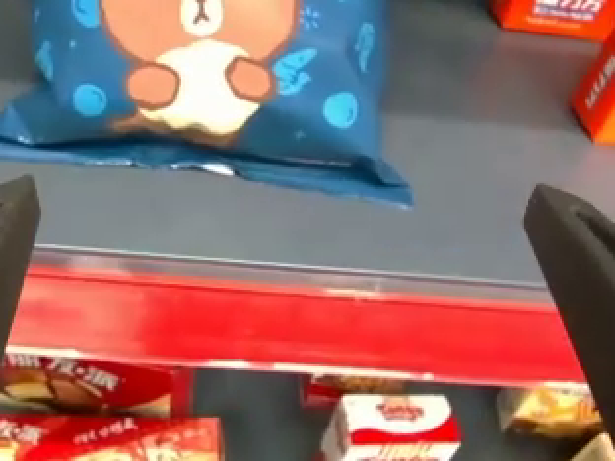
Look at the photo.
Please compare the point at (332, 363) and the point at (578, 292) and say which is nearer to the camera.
The point at (578, 292).
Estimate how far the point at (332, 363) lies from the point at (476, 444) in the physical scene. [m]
0.496 m.
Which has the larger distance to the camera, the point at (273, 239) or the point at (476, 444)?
The point at (476, 444).
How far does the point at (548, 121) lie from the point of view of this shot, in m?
0.429 m.
